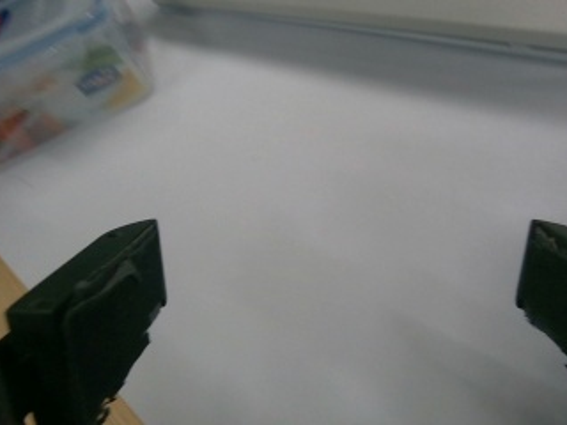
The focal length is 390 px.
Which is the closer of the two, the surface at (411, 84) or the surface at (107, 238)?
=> the surface at (107, 238)
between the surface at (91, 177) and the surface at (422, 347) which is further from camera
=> the surface at (91, 177)
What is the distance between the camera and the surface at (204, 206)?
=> 217 mm
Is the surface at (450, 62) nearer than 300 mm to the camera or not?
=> yes
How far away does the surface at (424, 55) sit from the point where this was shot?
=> 224 mm
